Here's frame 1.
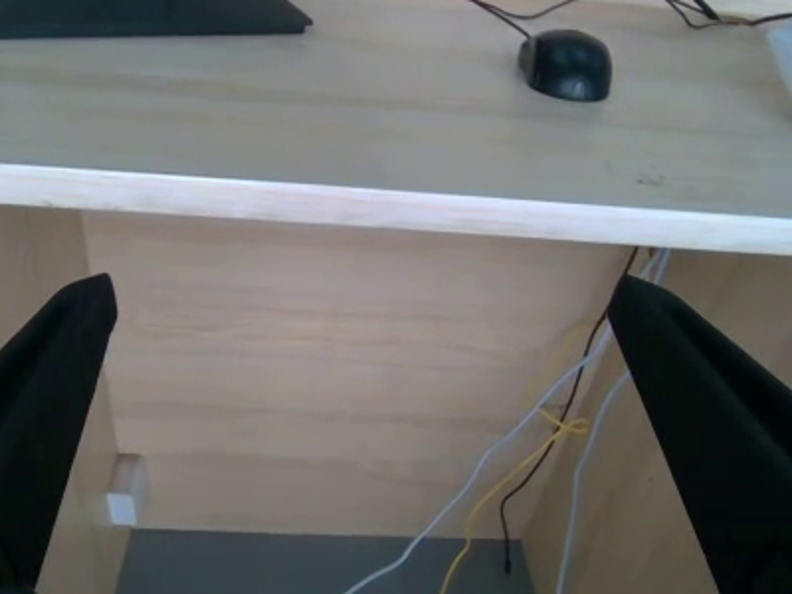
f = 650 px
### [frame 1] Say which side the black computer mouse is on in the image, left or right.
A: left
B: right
B

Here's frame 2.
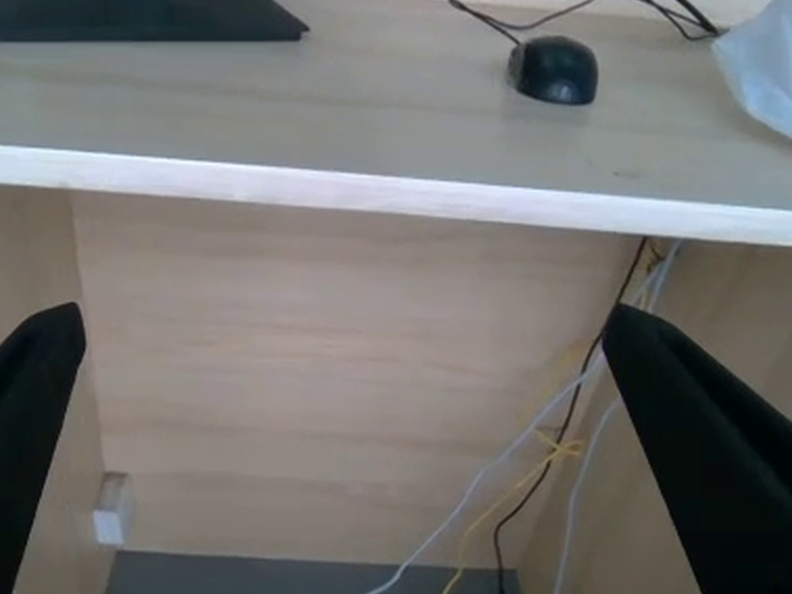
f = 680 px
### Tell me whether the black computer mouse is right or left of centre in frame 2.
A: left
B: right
B

